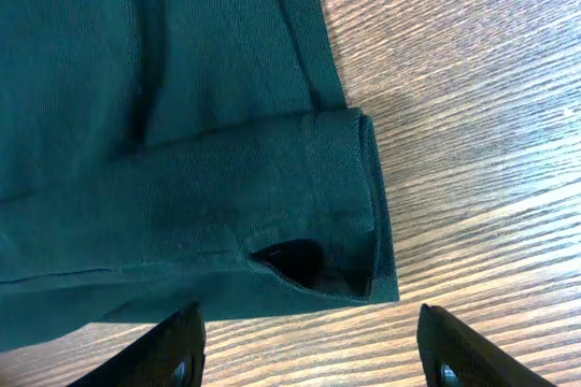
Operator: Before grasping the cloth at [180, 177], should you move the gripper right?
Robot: no
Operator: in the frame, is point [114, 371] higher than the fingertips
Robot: No.
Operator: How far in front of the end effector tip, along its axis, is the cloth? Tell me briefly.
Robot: Still 2.4 inches.
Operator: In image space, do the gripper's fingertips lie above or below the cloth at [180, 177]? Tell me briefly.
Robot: The gripper's fingertips appear below the cloth at [180, 177] in the shot.
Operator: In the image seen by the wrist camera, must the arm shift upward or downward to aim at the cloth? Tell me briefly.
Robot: Up.
